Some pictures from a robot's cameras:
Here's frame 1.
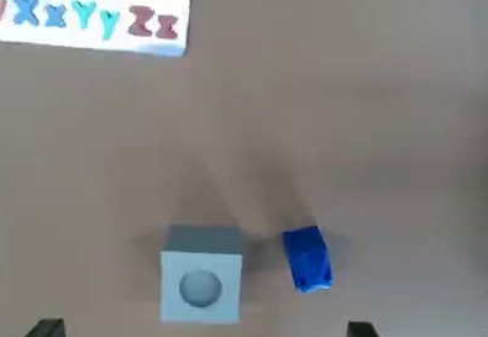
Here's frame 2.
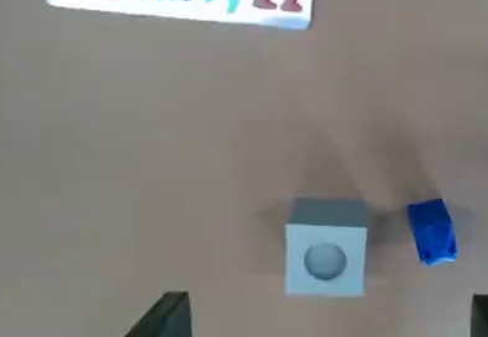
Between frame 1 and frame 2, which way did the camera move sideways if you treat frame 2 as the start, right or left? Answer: right
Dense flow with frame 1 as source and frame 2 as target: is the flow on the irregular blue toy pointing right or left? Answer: right
